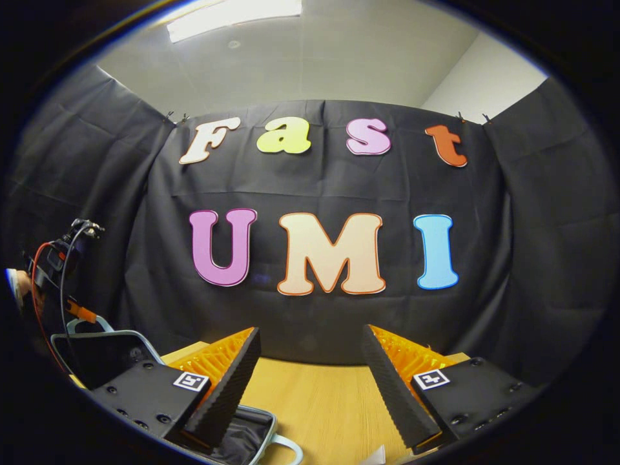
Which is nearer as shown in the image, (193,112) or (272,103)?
(272,103)

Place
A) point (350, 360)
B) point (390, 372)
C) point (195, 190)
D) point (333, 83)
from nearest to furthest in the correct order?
point (390, 372), point (350, 360), point (195, 190), point (333, 83)

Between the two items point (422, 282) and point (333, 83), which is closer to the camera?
point (422, 282)

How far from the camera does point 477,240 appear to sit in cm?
65.6

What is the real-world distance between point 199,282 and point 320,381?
0.608 m

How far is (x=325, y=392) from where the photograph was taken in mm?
456

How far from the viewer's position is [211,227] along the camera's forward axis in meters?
0.751

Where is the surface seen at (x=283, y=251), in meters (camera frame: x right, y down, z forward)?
(-0.094, 0.075, 0.717)

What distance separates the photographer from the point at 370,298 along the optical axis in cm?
66.7

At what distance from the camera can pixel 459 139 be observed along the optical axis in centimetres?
77.4

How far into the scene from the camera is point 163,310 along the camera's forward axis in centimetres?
69.4

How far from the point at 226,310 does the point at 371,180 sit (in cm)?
80.4

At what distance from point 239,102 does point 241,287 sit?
2.701 metres

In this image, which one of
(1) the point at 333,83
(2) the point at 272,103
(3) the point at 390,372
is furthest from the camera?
(1) the point at 333,83

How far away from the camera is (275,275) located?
2.296 feet

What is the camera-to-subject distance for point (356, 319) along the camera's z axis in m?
0.651

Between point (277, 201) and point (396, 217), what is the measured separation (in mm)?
456

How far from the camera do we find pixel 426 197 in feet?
2.434

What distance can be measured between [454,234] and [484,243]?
175 mm

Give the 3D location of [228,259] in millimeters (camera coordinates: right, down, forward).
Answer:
(-303, 114, 722)

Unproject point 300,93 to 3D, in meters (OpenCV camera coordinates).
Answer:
(-0.124, -1.937, 2.013)

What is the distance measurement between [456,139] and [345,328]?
3.761 ft

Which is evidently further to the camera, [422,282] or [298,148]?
[298,148]
